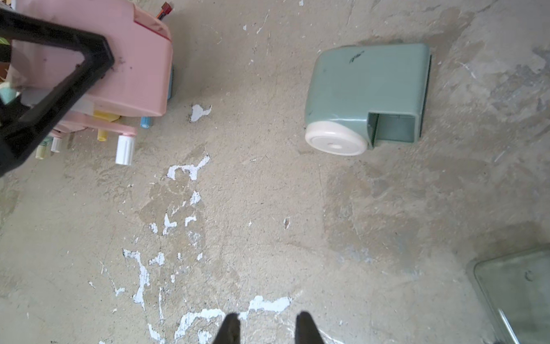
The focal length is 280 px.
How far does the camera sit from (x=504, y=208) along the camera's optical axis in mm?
195

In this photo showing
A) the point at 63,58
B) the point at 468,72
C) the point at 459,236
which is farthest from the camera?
the point at 468,72

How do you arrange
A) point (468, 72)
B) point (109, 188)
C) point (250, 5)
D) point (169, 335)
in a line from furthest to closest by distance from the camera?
point (109, 188) > point (250, 5) > point (169, 335) > point (468, 72)

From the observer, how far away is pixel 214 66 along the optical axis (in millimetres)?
337

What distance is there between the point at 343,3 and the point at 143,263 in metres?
0.34

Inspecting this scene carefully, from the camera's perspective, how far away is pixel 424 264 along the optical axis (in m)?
0.20

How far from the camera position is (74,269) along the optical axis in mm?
355

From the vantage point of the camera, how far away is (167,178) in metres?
0.33

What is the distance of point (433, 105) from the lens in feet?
0.75

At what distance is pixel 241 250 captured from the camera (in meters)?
0.27

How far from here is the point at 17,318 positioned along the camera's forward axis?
0.38 meters

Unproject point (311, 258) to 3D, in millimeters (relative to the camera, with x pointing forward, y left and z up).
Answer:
(237, -30, -68)

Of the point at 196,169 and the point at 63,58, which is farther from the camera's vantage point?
the point at 196,169

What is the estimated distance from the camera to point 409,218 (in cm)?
21.6

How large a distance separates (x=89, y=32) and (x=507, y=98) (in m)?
0.28

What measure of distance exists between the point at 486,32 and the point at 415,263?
0.586 feet

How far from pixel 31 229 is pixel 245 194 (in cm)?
38.5

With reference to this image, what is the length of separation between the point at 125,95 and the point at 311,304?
200 mm

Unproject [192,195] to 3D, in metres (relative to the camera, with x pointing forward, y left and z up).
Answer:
(0.304, 0.093, -0.024)

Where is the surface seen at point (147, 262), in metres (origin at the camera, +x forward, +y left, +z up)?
(0.308, 0.145, -0.096)

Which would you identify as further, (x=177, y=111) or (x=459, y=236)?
(x=177, y=111)

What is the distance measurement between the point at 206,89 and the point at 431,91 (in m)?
0.24

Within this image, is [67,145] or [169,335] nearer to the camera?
[169,335]
